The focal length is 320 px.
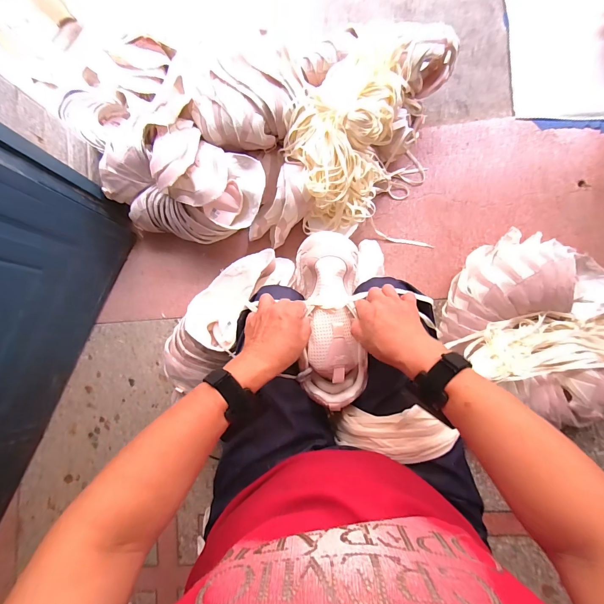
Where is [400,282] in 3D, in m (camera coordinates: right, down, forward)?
(0.158, -0.031, 0.514)

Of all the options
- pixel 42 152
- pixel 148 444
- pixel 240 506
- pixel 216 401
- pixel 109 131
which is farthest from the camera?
pixel 109 131

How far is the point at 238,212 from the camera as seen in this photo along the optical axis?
2.644 ft

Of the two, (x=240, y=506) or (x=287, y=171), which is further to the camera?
(x=287, y=171)

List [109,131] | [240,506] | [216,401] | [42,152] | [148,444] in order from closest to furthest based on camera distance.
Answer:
[148,444] → [216,401] → [240,506] → [42,152] → [109,131]

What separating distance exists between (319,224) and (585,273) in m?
0.688

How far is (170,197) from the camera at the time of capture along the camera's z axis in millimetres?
798

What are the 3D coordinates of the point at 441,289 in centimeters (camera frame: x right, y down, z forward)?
(37.6, -3.5, 86.3)

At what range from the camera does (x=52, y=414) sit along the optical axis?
0.927 m

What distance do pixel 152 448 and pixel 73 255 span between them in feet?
2.476

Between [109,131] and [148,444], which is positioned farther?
[109,131]

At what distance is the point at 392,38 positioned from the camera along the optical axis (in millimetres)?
726

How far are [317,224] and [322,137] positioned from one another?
0.694 feet

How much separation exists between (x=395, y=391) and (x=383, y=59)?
2.464ft

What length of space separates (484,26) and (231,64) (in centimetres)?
83.0

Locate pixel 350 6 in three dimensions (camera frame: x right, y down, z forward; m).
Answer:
(0.162, -0.977, 1.058)

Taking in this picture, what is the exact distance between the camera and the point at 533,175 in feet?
2.919

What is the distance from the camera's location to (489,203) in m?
0.887

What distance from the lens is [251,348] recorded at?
1.178ft

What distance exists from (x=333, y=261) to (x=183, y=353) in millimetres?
337

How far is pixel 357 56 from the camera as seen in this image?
29.51 inches

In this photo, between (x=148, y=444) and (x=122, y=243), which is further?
(x=122, y=243)

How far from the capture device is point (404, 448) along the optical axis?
40.2cm
